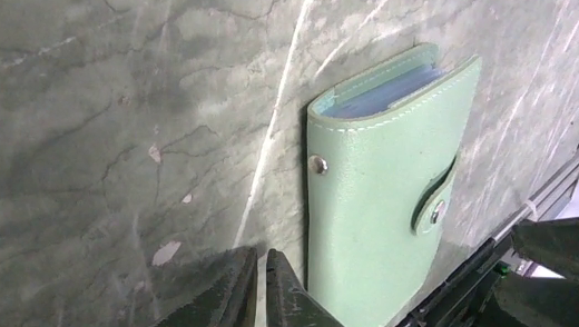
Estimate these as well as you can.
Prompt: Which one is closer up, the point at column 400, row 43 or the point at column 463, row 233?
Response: The point at column 400, row 43.

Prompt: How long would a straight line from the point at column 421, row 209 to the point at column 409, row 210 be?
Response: 9 millimetres.

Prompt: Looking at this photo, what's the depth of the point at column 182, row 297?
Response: 133 millimetres.

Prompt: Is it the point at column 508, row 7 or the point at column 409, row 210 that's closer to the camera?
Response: The point at column 409, row 210.

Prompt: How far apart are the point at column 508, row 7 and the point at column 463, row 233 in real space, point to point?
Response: 147 millimetres.

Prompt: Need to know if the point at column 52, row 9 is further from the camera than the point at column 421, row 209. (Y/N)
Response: N.

